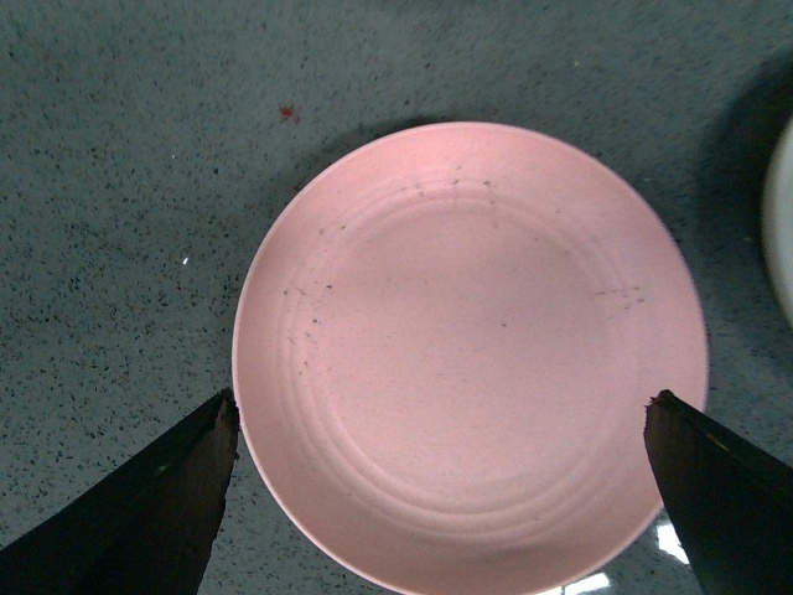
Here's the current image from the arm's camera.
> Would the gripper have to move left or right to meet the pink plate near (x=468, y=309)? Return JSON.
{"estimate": "right"}
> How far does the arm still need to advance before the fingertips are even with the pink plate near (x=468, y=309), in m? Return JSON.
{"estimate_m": 0.146}
